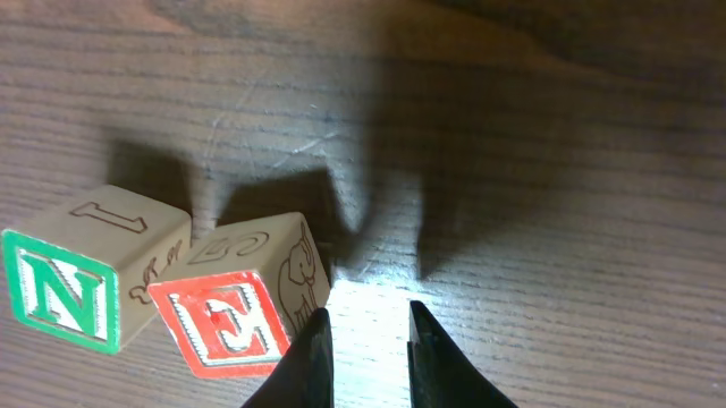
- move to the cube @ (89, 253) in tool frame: left 6.3 centimeters, then up 2.5 centimeters, then back 0.0 centimeters
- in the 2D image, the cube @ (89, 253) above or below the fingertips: above
